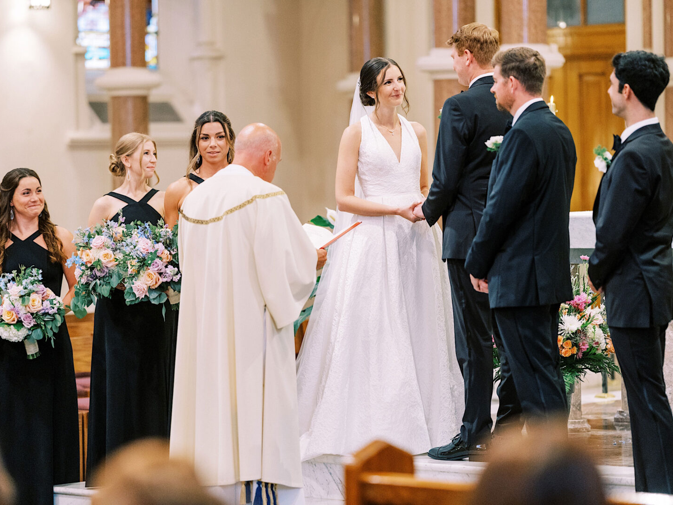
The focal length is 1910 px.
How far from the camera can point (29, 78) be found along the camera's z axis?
20092 millimetres

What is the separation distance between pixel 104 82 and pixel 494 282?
477 inches

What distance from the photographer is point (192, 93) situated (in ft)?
70.7

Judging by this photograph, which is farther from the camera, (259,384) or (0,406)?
(0,406)

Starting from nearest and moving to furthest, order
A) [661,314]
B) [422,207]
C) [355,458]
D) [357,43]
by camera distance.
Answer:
[355,458], [661,314], [422,207], [357,43]

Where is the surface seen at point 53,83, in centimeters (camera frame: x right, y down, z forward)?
(-302, -180, 2039)

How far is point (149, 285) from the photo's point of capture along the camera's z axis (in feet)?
30.7

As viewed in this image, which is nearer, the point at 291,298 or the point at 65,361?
the point at 291,298

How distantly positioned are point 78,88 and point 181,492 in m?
18.5

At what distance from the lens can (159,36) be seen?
21.7 meters

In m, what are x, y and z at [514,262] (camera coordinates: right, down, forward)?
(0.71, 0.04, 7.64)

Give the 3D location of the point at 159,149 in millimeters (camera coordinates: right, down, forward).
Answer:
(-1946, -1134, 21062)

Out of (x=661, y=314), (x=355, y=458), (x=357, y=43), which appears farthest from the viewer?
(x=357, y=43)

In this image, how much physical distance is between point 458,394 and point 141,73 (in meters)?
9.98

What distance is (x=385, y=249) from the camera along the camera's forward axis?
10024 mm

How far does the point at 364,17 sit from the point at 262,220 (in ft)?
39.3

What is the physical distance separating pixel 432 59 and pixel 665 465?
1001 centimetres

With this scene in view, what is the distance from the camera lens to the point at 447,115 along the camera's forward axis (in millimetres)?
8711

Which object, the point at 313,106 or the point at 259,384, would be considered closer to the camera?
the point at 259,384

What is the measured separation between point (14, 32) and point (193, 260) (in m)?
12.1

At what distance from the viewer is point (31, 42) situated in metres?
20.1

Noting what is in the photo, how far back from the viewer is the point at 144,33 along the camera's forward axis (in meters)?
19.4

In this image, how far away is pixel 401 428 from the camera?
31.4 feet
